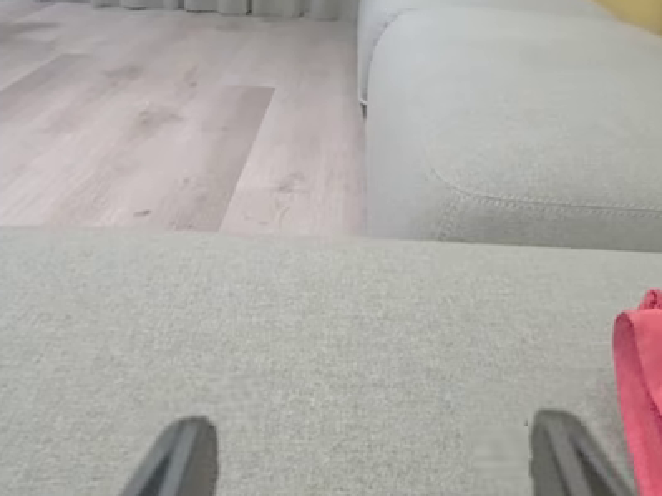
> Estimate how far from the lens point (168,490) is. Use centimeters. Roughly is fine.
9 cm
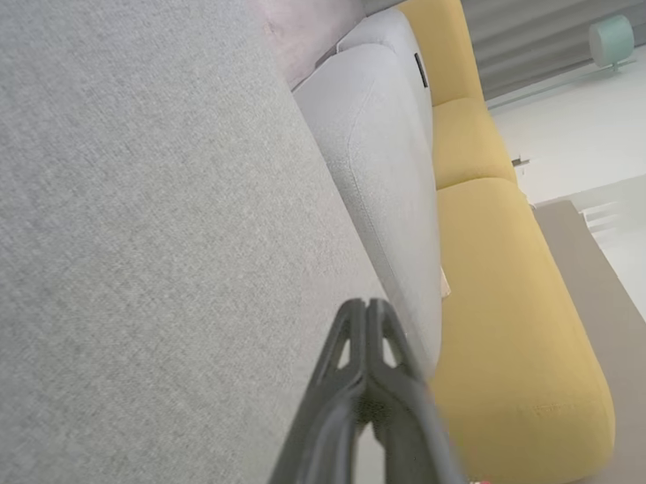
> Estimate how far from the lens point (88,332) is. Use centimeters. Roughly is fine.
15 cm
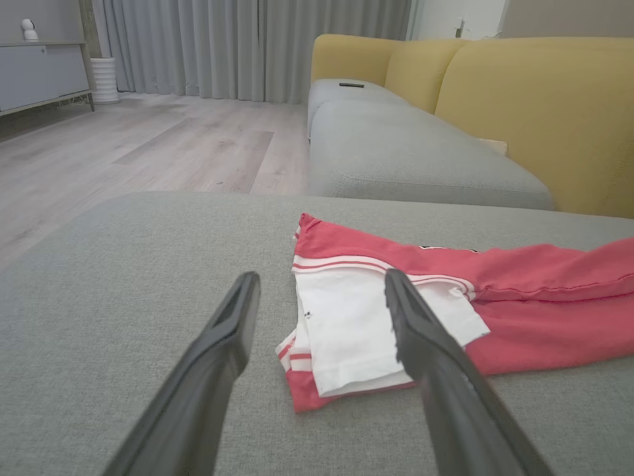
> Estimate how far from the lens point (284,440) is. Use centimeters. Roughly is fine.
19 cm
